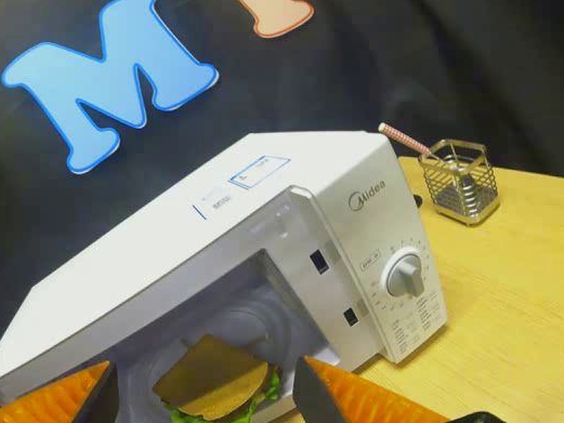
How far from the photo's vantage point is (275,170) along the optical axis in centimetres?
28.1

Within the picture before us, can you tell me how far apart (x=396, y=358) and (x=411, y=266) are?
0.123m

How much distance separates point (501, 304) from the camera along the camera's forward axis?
12.96 inches

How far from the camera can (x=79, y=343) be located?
186 mm

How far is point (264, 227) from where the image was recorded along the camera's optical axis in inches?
8.90

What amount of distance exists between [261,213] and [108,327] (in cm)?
12.9

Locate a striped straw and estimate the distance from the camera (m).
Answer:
(404, 139), 0.485 m

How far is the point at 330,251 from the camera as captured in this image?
0.241 meters

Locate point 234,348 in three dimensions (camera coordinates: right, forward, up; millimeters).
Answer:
(-43, 334, -160)

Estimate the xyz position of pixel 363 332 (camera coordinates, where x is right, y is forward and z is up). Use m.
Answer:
(0.076, 0.292, -0.120)

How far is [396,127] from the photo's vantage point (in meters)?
0.763

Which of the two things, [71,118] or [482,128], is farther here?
[482,128]

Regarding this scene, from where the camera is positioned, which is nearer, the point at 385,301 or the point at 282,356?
the point at 385,301

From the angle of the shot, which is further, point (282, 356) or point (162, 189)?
point (162, 189)

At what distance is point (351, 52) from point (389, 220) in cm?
62.0

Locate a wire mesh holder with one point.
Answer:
(460,180)

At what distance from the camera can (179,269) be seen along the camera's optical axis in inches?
8.09

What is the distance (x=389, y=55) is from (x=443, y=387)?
28.63 inches

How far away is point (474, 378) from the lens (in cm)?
26.8
